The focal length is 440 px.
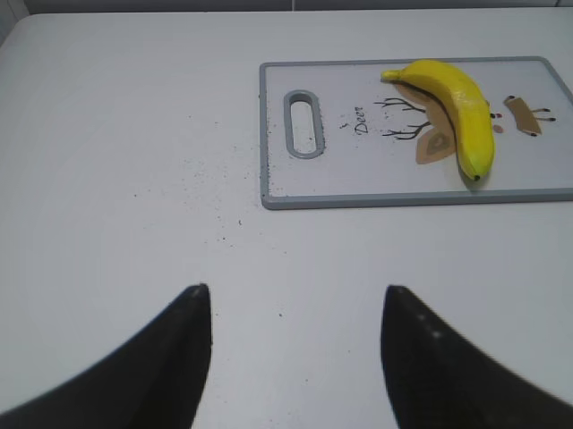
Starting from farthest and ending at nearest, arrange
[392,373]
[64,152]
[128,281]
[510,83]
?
[510,83] → [64,152] → [128,281] → [392,373]

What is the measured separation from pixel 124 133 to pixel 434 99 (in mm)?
351

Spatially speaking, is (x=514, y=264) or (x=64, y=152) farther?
(x=64, y=152)

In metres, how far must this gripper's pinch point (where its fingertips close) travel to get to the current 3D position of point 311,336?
0.231

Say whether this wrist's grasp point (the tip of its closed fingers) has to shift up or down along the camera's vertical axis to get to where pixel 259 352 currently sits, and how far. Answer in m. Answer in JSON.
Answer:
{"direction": "down", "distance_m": 0.081}

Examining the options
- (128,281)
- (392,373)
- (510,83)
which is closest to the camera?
(392,373)

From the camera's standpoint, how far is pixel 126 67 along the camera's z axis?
56.4cm

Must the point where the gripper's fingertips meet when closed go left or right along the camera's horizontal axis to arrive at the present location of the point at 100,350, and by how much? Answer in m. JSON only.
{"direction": "left", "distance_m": 0.145}

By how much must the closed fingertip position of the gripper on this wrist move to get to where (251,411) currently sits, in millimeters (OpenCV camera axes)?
(-28, 113, 188)

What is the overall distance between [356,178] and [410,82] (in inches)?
6.21

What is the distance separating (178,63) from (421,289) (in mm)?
409

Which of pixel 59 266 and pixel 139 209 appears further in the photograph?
pixel 139 209

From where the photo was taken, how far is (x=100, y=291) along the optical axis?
36.7cm

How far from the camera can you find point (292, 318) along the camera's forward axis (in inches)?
13.76

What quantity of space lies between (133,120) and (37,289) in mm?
214

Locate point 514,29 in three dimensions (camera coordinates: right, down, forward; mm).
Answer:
(305, -233, 599)

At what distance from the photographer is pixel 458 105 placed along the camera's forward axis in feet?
1.495

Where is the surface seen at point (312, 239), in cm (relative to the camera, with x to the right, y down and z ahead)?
(2.2, 3.4, 39.6)

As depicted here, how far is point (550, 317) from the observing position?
34.7cm

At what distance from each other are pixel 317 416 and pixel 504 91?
0.416 metres

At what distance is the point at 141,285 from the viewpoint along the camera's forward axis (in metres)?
0.370

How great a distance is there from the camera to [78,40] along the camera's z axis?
60.6 cm

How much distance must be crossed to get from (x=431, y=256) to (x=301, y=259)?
4.43 inches

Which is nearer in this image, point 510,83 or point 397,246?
point 397,246

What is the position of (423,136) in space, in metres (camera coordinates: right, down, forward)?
(0.143, -0.070, 0.469)

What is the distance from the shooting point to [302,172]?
441 mm

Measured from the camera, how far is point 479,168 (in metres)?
0.409
